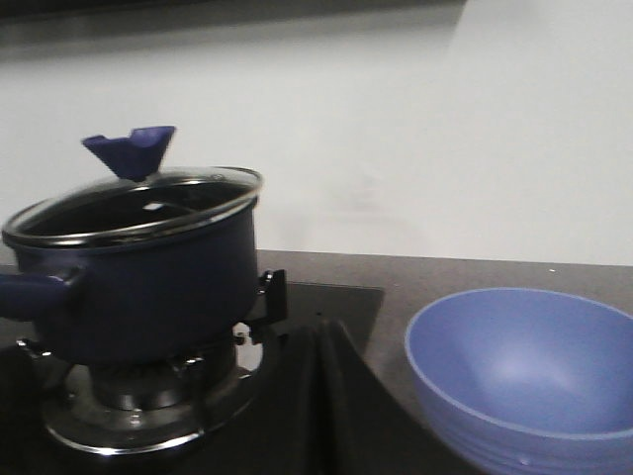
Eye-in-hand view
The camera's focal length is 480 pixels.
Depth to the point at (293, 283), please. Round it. 53 cm
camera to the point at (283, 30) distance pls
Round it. 56 cm
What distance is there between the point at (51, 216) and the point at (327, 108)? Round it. 34 cm
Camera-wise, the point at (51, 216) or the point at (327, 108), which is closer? the point at (51, 216)
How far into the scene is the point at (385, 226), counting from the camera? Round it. 61 cm
